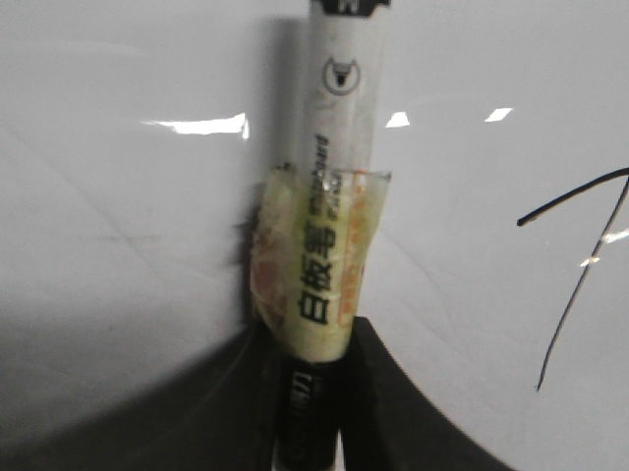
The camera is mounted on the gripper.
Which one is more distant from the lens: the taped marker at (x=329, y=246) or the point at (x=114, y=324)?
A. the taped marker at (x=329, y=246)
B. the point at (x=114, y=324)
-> B
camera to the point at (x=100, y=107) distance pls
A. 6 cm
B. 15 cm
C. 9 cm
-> C
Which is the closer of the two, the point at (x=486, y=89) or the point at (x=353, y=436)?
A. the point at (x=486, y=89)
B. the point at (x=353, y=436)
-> B
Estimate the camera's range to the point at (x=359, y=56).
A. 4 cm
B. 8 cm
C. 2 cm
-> B
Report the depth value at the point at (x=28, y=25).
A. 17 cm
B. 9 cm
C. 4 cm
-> B
